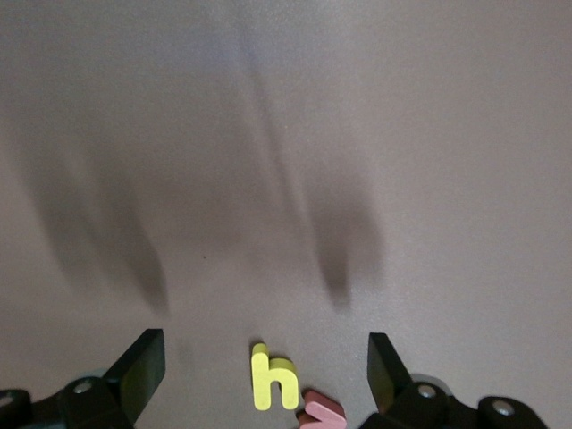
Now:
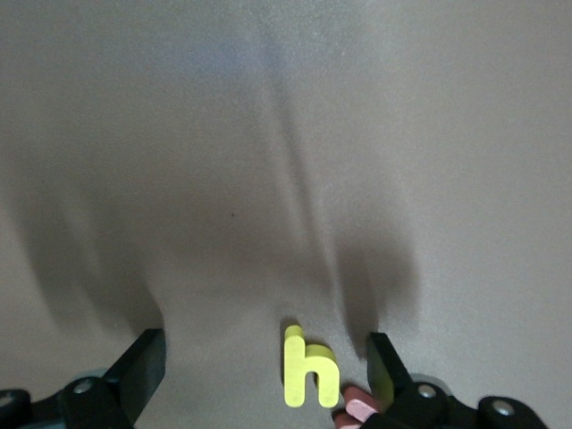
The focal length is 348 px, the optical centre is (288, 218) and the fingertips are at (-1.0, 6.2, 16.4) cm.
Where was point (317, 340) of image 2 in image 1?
[279, 354]
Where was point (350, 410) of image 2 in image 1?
[309, 411]
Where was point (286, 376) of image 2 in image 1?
[254, 385]
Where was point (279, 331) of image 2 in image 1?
[248, 348]
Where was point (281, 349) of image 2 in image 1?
[249, 364]
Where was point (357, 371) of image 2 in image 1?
[314, 378]
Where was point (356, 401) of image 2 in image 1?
[313, 403]
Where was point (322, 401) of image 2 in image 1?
[285, 404]
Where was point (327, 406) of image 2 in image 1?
[289, 408]
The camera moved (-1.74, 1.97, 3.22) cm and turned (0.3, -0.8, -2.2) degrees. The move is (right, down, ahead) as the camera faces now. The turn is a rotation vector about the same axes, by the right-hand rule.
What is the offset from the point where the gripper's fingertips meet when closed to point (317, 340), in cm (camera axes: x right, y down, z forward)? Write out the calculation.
In image 1: (279, 354)
Lens distortion: small
Corrected for the turn = (279, 354) rotated by (-0.3, 0.8, 2.2) degrees = (279, 356)
Parallax in x = 279 - 317 = -38 px
Pixels from centre = 279 - 288 = -9 px
Depth = (focal length * move right - pixels from centre * move ahead) / parallax = (348 * (-1.74) - (-9) * 3.22) / (-38) = (-605.52 - (-28.98)) / (-38) = -576.54 / (-38) = 15.2 cm
Right of the camera = (x - centre x) * depth / focal length = (317 - 288) * 15.2 / 348 = 1.3 cm
Down from the camera = (y - centre y) * depth / focal length = (340 - 218) * 15.2 / 348 = 5.3 cm
Offset = (right, down, depth) - fingertips = (1.3, 5.3, 15.2) - (-1.0, 6.2, 16.4) = (2.3, -0.9, -1.2) cm
Between the fingers? maybe
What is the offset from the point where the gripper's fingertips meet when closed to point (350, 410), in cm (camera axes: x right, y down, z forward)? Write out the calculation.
In image 1: (309, 411)
Lens distortion: small
Corrected for the turn = (309, 411) rotated by (-0.3, 0.8, 2.2) degrees = (306, 414)
Parallax in x = 306 - 350 = -44 px
Pixels from centre = 306 - 288 = 18 px
Depth = (focal length * move right - pixels from centre * move ahead) / parallax = (348 * (-1.74) - 18 * 3.22) / (-44) = (-605.52 - 57.96) / (-44) = -663.48 / (-44) = 15.1 cm
Right of the camera = (x - centre x) * depth / focal length = (350 - 288) * 15.1 / 348 = 2.7 cm
Down from the camera = (y - centre y) * depth / focal length = (410 - 218) * 15.1 / 348 = 8.3 cm
Offset = (right, down, depth) - fingertips = (2.7, 8.3, 15.1) - (-1.0, 6.2, 16.4) = (3.7, 2.1, -1.3) cm
Between the fingers? no
